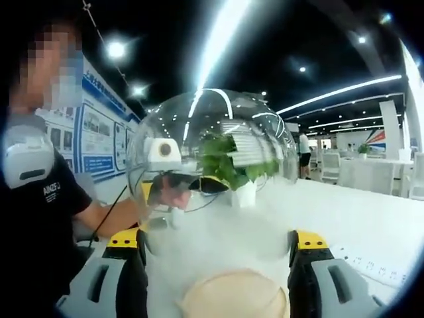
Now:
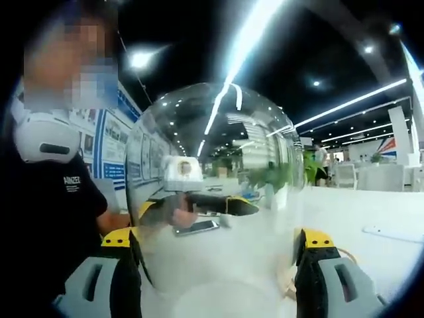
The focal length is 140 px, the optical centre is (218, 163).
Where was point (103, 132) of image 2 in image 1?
[81, 126]
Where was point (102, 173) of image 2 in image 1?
[82, 167]
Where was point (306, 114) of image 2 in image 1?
[292, 99]
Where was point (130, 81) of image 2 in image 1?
[108, 70]
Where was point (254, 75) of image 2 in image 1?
[235, 59]
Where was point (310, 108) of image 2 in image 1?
[296, 93]
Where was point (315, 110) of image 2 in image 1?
[302, 96]
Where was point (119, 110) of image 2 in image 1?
[98, 102]
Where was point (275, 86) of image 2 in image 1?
[258, 70]
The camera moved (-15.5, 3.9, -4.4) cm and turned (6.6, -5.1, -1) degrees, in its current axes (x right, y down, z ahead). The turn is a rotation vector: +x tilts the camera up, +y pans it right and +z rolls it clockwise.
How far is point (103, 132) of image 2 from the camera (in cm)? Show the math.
Match in image 1: (81, 126)
Lens distortion: too large to triangulate
Depth ≈ 144.7 cm
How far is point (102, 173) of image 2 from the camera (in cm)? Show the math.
Match in image 1: (82, 167)
Lens distortion: too large to triangulate
Depth ≈ 142.8 cm
